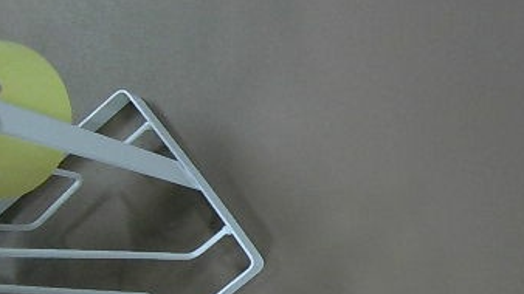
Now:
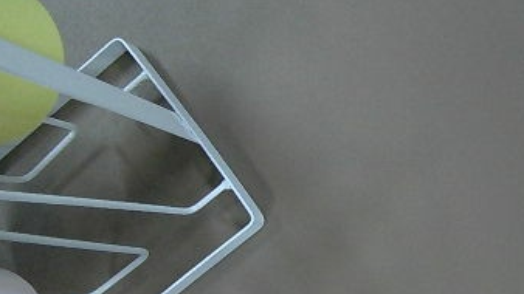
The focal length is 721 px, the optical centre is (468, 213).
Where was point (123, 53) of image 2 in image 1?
[127, 103]
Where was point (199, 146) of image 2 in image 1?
[200, 192]
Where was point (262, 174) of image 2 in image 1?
[261, 218]
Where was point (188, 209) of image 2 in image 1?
[190, 255]
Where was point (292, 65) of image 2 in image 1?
[289, 113]
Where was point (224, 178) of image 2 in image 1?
[224, 223]
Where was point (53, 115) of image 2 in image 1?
[59, 166]
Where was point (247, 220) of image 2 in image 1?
[247, 263]
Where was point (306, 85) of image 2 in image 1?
[303, 132]
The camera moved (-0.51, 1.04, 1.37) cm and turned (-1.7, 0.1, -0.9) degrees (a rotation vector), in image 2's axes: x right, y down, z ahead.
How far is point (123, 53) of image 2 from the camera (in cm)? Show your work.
In image 1: (127, 103)
Lens distortion: small
Corrected for the turn = (127, 103) rotated by (1.7, -0.1, 0.9) degrees = (126, 76)
Disparity in y = 76 - 53 = 23 px
Pixels from centre = 76 - 213 = -137 px
Depth = (focal length · move down - pixels from centre · move ahead) / disparity = (721 · 1.04 - (-137) · 1.37) / 23 = (749.84 - (-187.69)) / 23 = 937.53 / 23 = 40.8 cm
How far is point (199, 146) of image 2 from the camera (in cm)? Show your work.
In image 1: (200, 192)
Lens distortion: small
Corrected for the turn = (200, 192) rotated by (1.7, -0.1, 0.9) degrees = (199, 166)
Disparity in y = 166 - 146 = 20 px
Pixels from centre = 166 - 213 = -47 px
Depth = (focal length · move down - pixels from centre · move ahead) / disparity = (721 · 1.04 - (-47) · 1.37) / 20 = (749.84 - (-64.39)) / 20 = 814.23 / 20 = 40.7 cm
